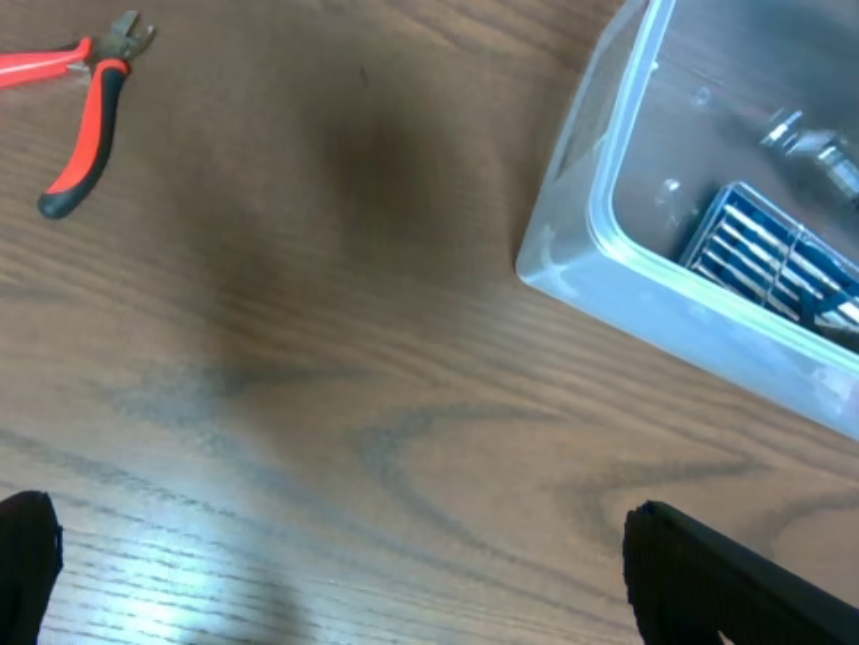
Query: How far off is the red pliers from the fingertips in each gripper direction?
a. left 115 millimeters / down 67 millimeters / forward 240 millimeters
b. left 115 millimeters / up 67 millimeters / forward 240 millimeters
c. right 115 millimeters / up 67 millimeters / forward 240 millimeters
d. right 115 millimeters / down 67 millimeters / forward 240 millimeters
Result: b
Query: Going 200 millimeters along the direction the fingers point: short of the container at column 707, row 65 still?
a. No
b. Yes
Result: b
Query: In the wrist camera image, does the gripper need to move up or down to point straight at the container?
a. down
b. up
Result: b
